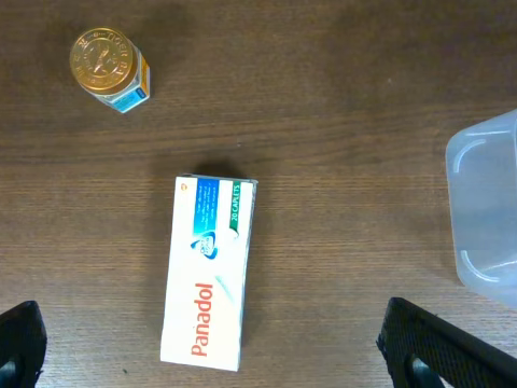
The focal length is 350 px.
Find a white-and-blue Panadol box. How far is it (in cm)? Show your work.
Pixel: (209, 273)
Edge pixels: (198, 365), (216, 177)
Size in pixels = √((216 - 198)² + (365 - 177)²) = 189 px
Real size ≈ 12.0 cm
Distance from the camera = focal length × real size / size in pixels = 350 × 12.0 / 189 = 22.2 cm
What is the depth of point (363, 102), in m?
0.251
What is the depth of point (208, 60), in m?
0.257
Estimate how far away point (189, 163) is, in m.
0.255
